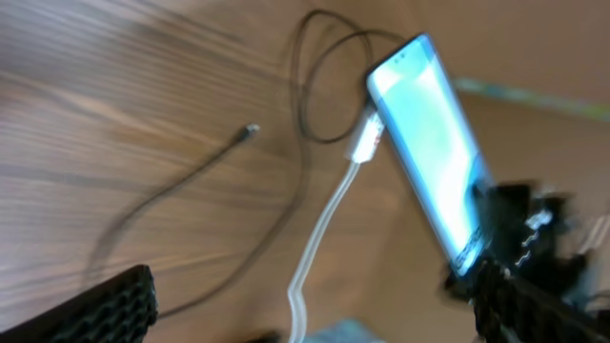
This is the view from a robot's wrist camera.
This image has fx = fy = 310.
<question>Could you tell me how far to the left or right the phone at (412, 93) is from the fingers? Measure in inches. No need to be exact. Tell me briefly.</question>
<answer>Maybe 3 inches to the right.</answer>
<question>In the image, to point at the phone, up or down for the end effector? Tell me briefly.</question>
<answer>Up, in its own frame.</answer>
<question>How far away along the pointing direction is the phone from the gripper fingertips? Measure in inches. No need to be exact. Tell me briefly.</question>
<answer>About 5 inches.</answer>
